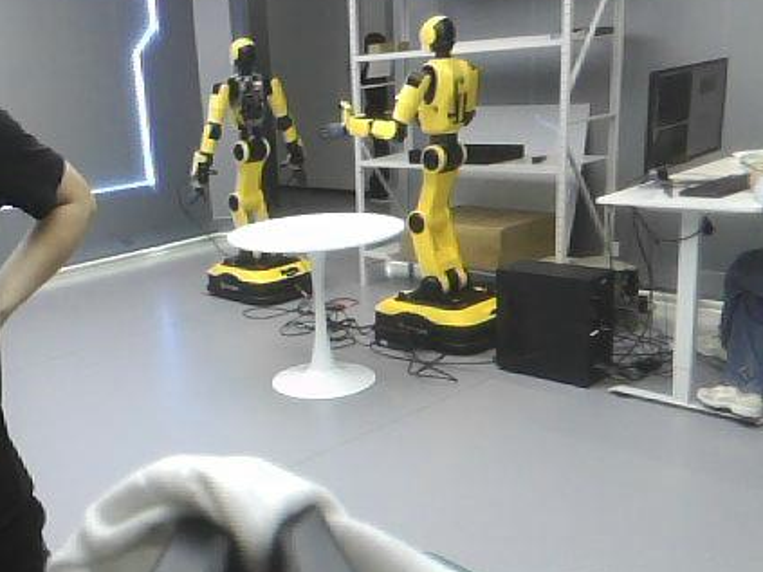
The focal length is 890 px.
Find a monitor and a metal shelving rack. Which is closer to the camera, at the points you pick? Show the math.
Monitor: pixel (682, 110), depth ≈ 324.7 cm
Metal shelving rack: pixel (350, 51), depth ≈ 508.6 cm
Comparison: 324.7 < 508.6
Answer: monitor
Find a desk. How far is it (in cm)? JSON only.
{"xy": [691, 197], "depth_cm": 316.1}
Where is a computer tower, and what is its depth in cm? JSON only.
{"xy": [556, 318], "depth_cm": 386.4}
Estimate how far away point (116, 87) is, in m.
5.874
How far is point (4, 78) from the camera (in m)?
5.443
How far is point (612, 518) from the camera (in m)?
2.796
